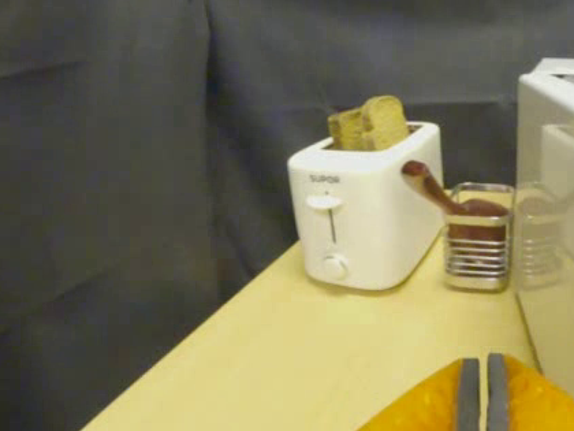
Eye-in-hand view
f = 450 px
Depth comparison between the toaster at (365, 222) and the desk at (261, 379): which is farther?

The toaster.

Quick one: point (394, 54) or point (547, 147), which is farther out from the camera?

Point (394, 54).

depth from camera for point (439, 200)
A rough figure will do.

~42 centimetres.

How much extra distance from the camera does point (192, 48) have compared with point (276, 296)? A rough figure will do.

~32 centimetres.

From this vantage point, how far off is point (315, 82)? A rough figure will do.

~85 centimetres.

How distant is the desk at (261, 379) from the toaster at (365, 222)? A rough figure will do.

~22 centimetres.

How far away from the viewer does point (179, 144) sit? A rough figure will do.

~87 centimetres.

